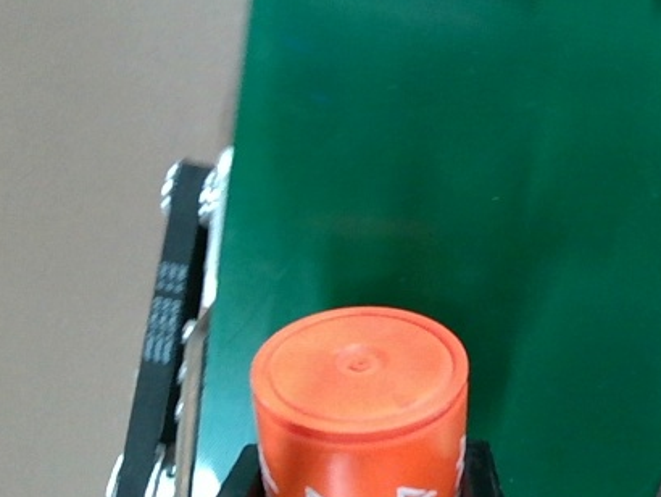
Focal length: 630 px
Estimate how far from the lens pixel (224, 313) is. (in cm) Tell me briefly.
Depth: 19.0 cm.
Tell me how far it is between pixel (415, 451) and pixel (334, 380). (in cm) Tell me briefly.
I'd say 2.3 cm.
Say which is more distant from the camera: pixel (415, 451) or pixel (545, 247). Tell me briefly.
I think pixel (545, 247).
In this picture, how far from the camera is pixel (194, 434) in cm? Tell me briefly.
About 20.8 cm.
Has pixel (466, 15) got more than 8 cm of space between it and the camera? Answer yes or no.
yes
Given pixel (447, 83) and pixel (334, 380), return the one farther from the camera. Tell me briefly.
I'd go with pixel (447, 83).
